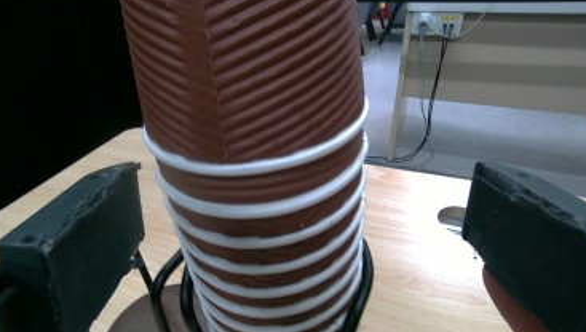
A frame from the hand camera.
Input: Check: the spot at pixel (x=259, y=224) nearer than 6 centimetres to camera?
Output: No.
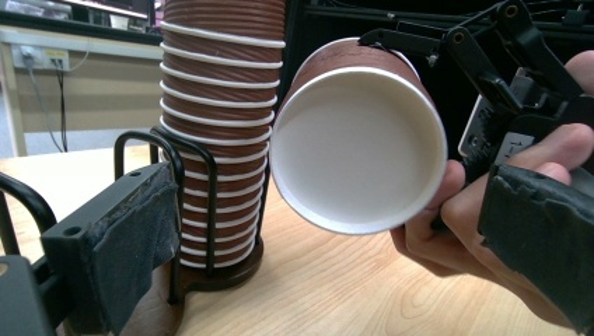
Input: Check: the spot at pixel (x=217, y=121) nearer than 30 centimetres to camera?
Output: Yes.
